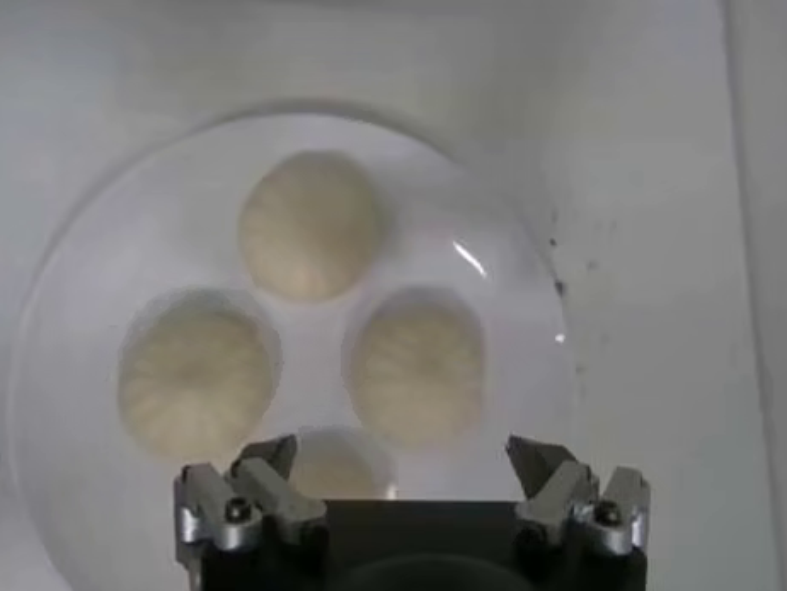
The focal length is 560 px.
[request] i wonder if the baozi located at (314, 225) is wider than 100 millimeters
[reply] no
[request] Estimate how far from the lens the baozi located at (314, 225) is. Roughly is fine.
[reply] approximately 32 centimeters
